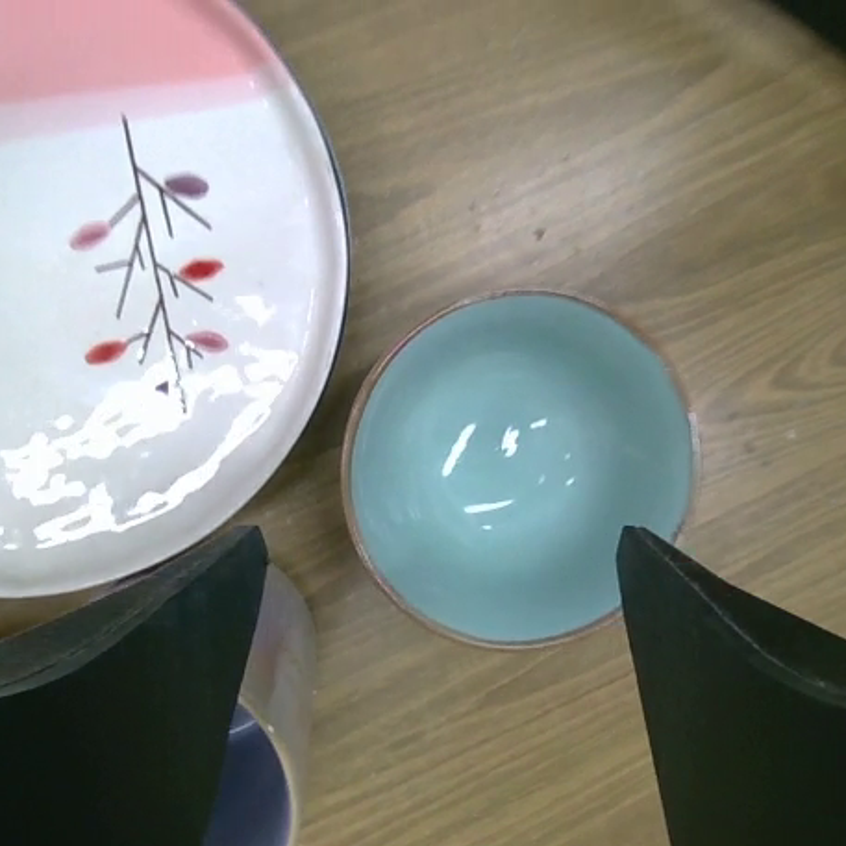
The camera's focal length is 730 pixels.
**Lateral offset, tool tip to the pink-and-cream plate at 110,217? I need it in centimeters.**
10.7 cm left.

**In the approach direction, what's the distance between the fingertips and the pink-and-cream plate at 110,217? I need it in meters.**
0.120 m.

